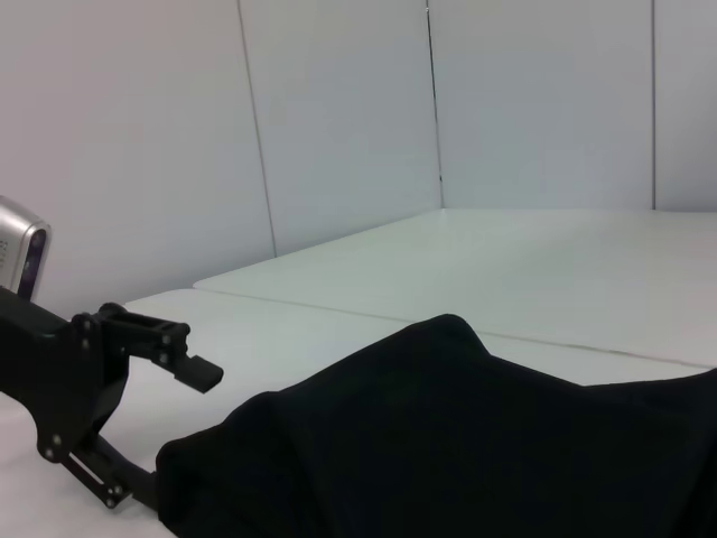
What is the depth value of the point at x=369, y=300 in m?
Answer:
Estimated at 0.748 metres.
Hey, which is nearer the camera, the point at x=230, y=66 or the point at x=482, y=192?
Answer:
The point at x=230, y=66.
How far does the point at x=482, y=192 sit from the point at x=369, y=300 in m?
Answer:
Close to 0.599 metres.
